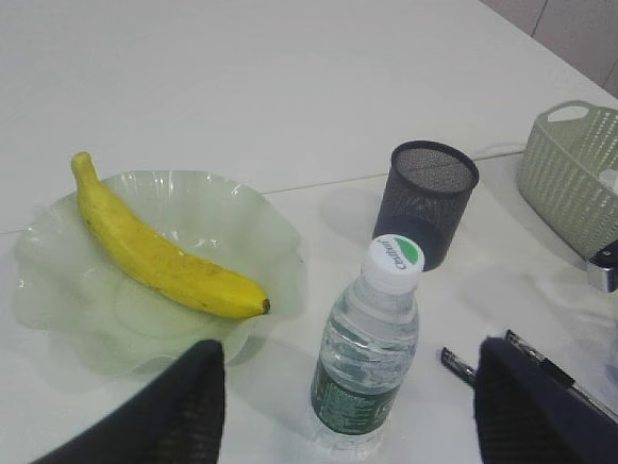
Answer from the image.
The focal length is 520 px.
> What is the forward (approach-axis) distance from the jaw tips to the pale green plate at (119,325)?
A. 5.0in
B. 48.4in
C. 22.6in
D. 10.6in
D
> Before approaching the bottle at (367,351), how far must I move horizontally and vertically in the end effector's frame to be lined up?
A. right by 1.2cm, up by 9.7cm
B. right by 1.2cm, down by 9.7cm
B
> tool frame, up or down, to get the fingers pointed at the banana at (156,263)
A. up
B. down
B
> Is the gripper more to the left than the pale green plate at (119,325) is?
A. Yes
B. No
B
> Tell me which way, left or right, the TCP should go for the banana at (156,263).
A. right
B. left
B
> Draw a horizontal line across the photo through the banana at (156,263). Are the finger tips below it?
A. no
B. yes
B
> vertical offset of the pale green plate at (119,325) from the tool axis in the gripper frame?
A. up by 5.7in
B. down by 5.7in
B
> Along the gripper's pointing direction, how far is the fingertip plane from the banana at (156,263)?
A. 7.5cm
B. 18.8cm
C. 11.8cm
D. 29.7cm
D
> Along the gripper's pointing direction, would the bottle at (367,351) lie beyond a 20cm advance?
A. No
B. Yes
A
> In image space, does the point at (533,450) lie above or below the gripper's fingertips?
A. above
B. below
B
